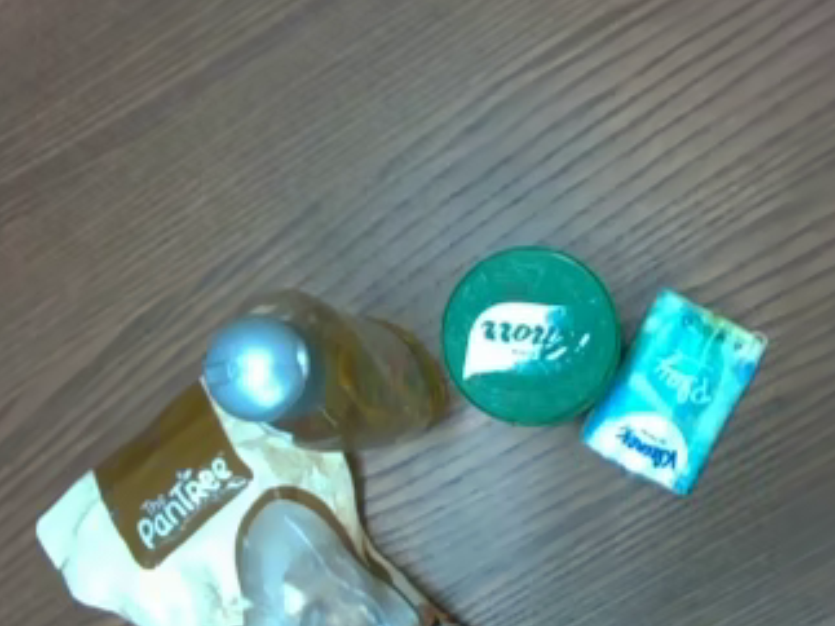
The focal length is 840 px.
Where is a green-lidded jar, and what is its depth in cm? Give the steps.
Pixel: (533, 334)
Edge pixels: (531, 247), (531, 425)
Span in pixels = 425 - 247 = 178 px
True span ≈ 6.4 cm
Distance from the camera = focal length × true span / span in pixels = 840 × 6.4 / 178 = 30.2 cm
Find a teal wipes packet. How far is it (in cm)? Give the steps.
Pixel: (660, 417)
Edge pixels: (631, 469), (715, 315)
Span in pixels = √((715 - 631)² + (469 - 315)²) = 175 px
True span ≈ 7.3 cm
Distance from the camera = focal length × true span / span in pixels = 840 × 7.3 / 175 = 35.0 cm
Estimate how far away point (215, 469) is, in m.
0.372
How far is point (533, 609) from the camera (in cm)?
38.6
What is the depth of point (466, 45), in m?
0.395
